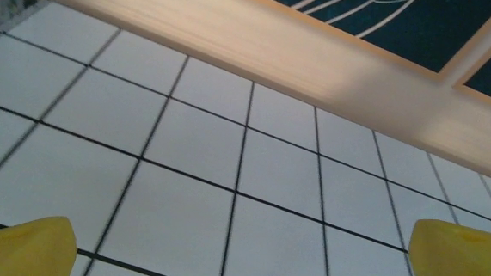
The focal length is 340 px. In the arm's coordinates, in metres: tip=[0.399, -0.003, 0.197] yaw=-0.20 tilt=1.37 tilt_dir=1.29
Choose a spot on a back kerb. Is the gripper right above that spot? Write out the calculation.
Back kerb: at (307, 65)
Where the gripper would land: below the picture
Gap right in the picture ~ 0.154 m
Gap up in the picture ~ 0.377 m
Picture right, in the arm's axes = (cos(yaw), sin(yaw)) = (cos(-0.20), sin(-0.20)) = (0.980, -0.199)
Picture up, in the arm's axes = (-sin(yaw), cos(yaw)) = (0.199, 0.980)
Move = gap right * picture right + gap up * picture up = 0.154 * (0.980, -0.199) + 0.377 * (0.199, 0.980) = (0.226, 0.339) m
New position = tip + move = (0.399, -0.003) + (0.226, 0.339) = (0.625, 0.336) m
Length of the move = sqrt(0.226**2 + 0.339**2) = 0.407 m
Lined up (within 0.02 m)? 0.407 >= 0.02, so no
